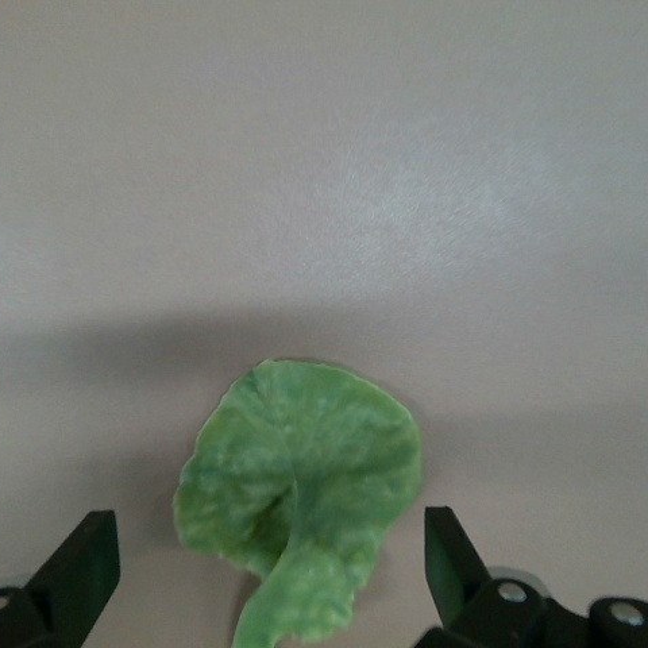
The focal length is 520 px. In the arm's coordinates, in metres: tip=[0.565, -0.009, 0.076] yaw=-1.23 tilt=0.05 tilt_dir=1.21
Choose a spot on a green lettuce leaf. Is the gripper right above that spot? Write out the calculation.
Green lettuce leaf: at (299, 478)
Spot straight below the gripper: (287, 443)
Gap right in the image ≈ 0.005 m
Gap up in the image ≈ -0.016 m
Image right, in the arm's axes = (cos(yaw), sin(yaw)) = (cos(-1.23), sin(-1.23)) = (0.334, -0.942)
Image up, in the arm's axes = (-sin(yaw), cos(yaw)) = (0.942, 0.334)
Move = gap right × image right + gap up × image up = 0.005 × (0.334, -0.942) + (-0.016) × (0.942, 0.334) = (-0.013, -0.010) m
New position = tip + move = (0.565, -0.009) + (-0.013, -0.010) = (0.552, -0.019) m
Length of the move = √((-0.013)² + (-0.010)²) = 0.016 m
Lined up (within 0.02 m)? 0.016 < 0.02, so yes
